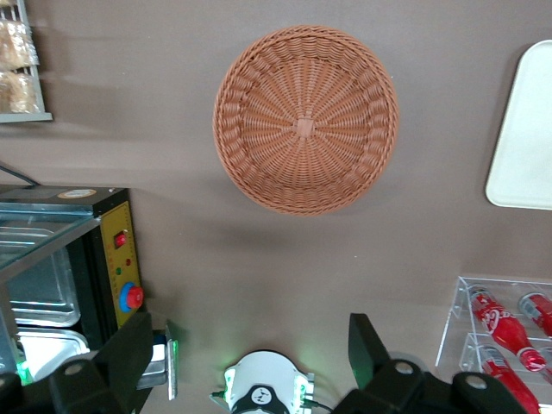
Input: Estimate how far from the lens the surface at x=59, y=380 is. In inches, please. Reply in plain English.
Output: The camera depth at the surface at x=59, y=380 is 3.9 inches.
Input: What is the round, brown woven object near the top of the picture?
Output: A wicker basket
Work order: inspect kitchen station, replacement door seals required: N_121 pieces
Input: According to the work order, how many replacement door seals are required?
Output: N_121 pieces
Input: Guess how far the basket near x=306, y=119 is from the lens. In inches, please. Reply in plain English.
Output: From where the picture was taken, the basket near x=306, y=119 is about 22.3 inches away.
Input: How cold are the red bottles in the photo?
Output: The photo can't show how cold they are.
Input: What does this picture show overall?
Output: A grey surface seen from above holds a round woven basket, a white tray, a small oven, a rack of wrapped items and a clear bin of red bottles, with dark gripper parts at the bottom edge.
